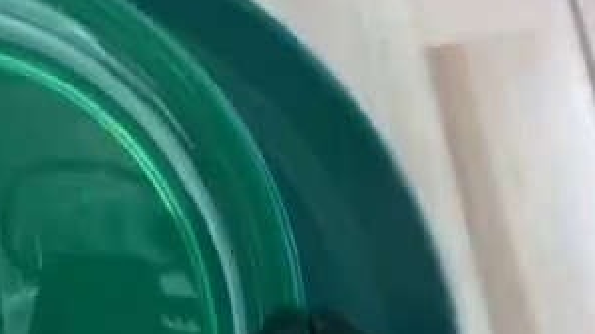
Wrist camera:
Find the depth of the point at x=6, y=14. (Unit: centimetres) 12.9 cm
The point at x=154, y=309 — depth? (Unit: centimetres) 13.6 cm
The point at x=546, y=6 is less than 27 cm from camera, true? yes
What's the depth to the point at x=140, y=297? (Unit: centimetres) 13.6 cm
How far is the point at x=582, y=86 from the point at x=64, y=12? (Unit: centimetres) 13.2 cm
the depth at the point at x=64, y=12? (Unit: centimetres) 12.9 cm
